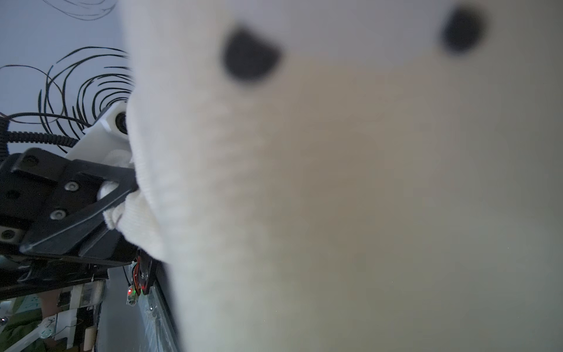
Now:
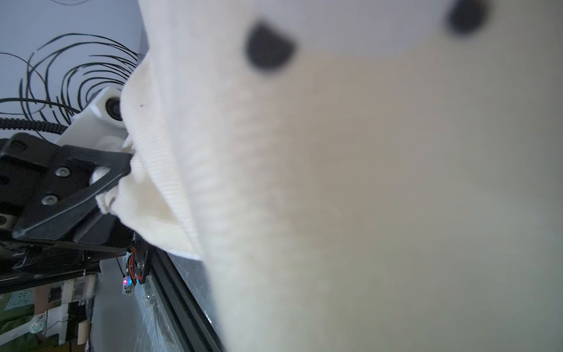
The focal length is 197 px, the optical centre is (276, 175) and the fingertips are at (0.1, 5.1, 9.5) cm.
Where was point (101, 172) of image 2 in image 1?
[109, 188]
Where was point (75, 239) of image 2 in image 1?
[80, 253]
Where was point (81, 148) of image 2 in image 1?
[90, 163]
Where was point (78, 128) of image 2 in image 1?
[88, 142]
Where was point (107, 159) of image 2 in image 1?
[115, 174]
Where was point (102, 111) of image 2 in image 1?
[111, 125]
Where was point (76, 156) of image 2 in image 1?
[85, 171]
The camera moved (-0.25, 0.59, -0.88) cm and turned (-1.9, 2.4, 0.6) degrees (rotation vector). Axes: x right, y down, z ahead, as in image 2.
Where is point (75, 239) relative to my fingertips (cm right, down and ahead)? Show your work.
Match in image 1: (80, 253)
Lens distortion: small
Without the rotation = (80, 253) rotated by (1.9, -2.4, -0.6) degrees = (66, 251)
Shift in y = 251 - 239 = 12 px
Pixels from centre = 251 - 175 = 76 px
Depth = (focal length * move down - pixels from centre * move ahead) / shift = (197 * 0.59 - 76 * (-0.88)) / 12 = (116.23 - (-66.88)) / 12 = 183.11 / 12 = 15.3 cm
Right of the camera ~ -15.7 cm
Down from the camera ~ 4.6 cm
Offset = (right, down, depth) - fingertips = (-15.7, 4.6, 15.3) - (0.1, 5.1, 9.5) = (-15.8, -0.5, 5.8) cm
Is that point where the fingertips would close? no
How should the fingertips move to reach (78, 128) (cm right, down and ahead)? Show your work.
Match in image 1: (88, 142)
Lens distortion: small
Without the rotation = (88, 142) rotated by (1.9, -2.4, -0.6) degrees = (70, 136)
Shift in x = 70 - 78 = -8 px, too small to triangulate
Depth by eye ~ 16.5 cm
Right of the camera ~ -16.7 cm
Down from the camera ~ -3.7 cm
Offset = (right, down, depth) - fingertips = (-16.7, -3.7, 16.5) - (0.1, 5.1, 9.5) = (-16.8, -8.8, 7.0) cm
Is that point where the fingertips would close? no
